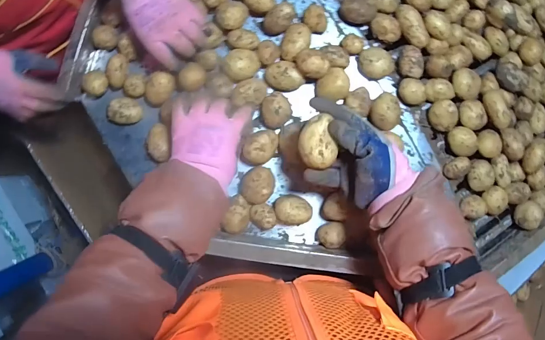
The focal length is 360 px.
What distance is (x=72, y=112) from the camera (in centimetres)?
81.3

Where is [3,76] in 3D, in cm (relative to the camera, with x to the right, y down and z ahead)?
(-35.4, -13.8, 37.5)

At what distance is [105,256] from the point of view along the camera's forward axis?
0.992 feet

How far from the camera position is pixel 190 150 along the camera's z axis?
43.0 cm

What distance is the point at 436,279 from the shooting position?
33.3 centimetres

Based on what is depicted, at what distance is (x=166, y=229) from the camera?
0.35 metres

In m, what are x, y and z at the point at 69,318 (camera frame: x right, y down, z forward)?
(-0.165, 0.118, 0.242)

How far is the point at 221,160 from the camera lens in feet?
1.40

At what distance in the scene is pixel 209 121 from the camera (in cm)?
44.0

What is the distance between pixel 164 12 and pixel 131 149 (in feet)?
0.73

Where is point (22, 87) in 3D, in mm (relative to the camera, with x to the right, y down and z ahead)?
(-327, -121, 388)

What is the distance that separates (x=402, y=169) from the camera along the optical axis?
0.38m

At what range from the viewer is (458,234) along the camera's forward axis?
342mm
